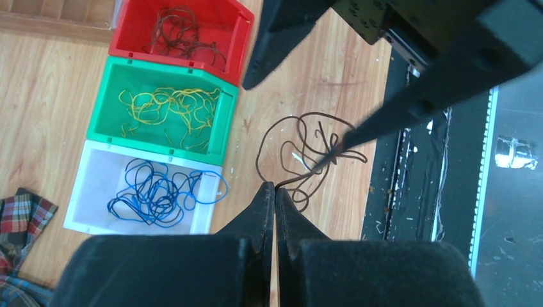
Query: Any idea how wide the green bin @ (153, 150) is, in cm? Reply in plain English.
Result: The true width of the green bin @ (153, 150) is 11.9 cm.
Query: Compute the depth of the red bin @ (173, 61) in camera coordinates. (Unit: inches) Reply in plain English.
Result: In this image, the depth of the red bin @ (173, 61) is roughly 14.7 in.
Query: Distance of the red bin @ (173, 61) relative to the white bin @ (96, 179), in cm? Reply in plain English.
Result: The straight-line distance between the white bin @ (96, 179) and the red bin @ (173, 61) is 19.9 cm.
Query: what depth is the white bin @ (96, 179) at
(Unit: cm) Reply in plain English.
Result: The white bin @ (96, 179) sits 38.8 cm from the camera.
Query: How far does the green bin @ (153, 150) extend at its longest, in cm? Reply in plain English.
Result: At full length, the green bin @ (153, 150) measures close to 18.3 cm.
